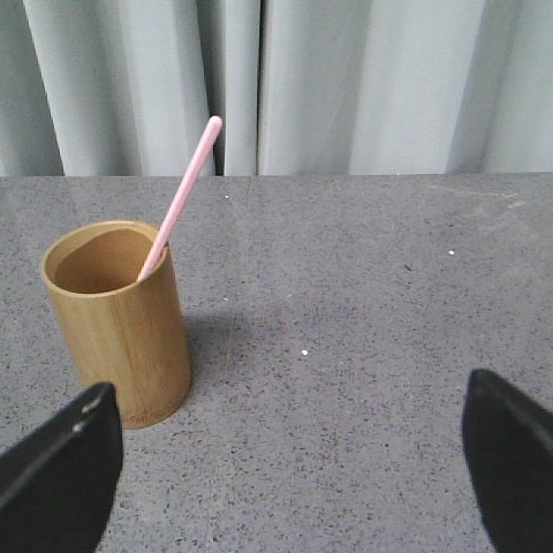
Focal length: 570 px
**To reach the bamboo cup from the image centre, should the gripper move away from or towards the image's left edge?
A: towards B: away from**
A

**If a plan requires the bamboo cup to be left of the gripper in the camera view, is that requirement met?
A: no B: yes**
B

